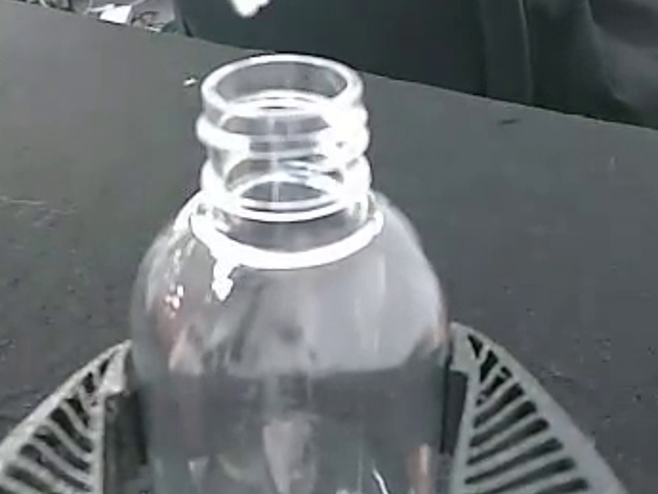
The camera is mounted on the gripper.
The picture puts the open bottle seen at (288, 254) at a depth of eleven centimetres.
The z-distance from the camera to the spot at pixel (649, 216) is forty centimetres.
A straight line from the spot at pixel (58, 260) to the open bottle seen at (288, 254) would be thirty-one centimetres long.
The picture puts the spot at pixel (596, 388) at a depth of thirty-two centimetres.
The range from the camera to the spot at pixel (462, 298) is thirty-six centimetres.
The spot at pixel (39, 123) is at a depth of fifty-one centimetres.
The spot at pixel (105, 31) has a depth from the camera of sixty-one centimetres.
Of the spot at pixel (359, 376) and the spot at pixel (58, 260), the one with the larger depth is the spot at pixel (58, 260).
